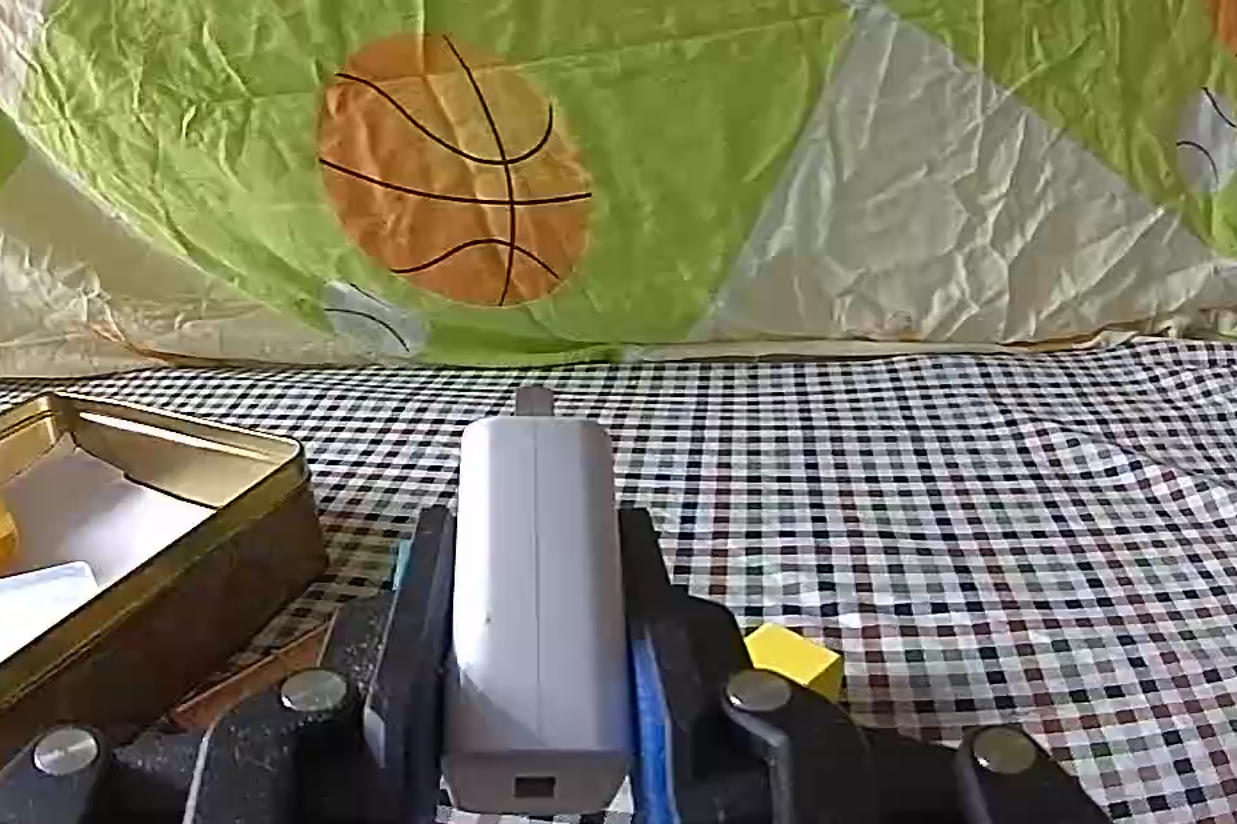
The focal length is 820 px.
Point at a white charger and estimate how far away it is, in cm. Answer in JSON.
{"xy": [541, 699], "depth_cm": 8.4}
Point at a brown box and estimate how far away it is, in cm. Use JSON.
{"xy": [164, 627], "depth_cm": 23.6}
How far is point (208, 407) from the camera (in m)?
0.49
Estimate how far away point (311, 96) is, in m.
0.45
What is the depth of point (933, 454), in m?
0.36
